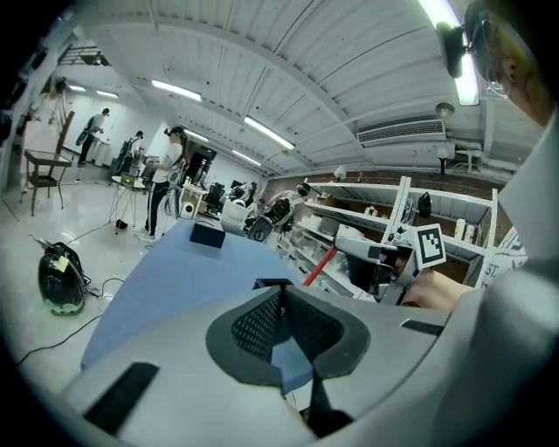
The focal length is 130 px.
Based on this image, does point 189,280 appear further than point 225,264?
No

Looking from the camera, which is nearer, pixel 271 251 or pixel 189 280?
pixel 189 280

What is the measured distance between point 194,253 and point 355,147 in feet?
10.028

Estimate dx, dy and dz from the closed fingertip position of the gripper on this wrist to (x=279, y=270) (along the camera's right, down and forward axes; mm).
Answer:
(-13, 181, 508)

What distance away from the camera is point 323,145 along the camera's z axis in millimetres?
2707

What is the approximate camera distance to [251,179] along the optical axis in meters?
5.560

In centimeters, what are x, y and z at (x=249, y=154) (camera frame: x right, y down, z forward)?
(-119.8, -263.2, 474.7)

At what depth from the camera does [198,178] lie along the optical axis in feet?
11.839

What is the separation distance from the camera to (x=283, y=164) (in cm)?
499.4

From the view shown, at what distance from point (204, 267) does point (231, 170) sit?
5.656m

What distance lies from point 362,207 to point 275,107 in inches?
96.97

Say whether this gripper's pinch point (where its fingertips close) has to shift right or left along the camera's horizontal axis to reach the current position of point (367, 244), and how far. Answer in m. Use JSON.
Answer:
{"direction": "right", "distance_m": 0.118}

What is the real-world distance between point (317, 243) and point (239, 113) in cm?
336.4

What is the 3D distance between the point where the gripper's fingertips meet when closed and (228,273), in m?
0.381

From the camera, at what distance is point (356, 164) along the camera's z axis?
240.4cm

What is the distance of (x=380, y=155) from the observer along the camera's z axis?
66.84 inches

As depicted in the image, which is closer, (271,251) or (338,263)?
(271,251)

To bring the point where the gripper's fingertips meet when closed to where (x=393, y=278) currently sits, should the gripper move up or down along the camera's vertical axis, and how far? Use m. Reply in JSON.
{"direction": "down", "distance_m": 0.032}

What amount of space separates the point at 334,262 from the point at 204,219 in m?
1.610

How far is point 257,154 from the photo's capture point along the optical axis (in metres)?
4.904

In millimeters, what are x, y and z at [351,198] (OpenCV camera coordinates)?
(1334, -442, 2266)

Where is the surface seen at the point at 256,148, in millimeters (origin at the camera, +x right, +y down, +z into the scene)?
(-877, -2721, 4468)

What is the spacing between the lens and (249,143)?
4185 millimetres

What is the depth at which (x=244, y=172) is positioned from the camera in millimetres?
5393

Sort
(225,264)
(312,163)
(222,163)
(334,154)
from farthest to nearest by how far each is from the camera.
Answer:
(222,163) → (312,163) → (334,154) → (225,264)

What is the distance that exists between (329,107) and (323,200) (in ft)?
4.680

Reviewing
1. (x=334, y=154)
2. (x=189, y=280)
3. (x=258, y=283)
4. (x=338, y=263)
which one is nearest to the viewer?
(x=258, y=283)
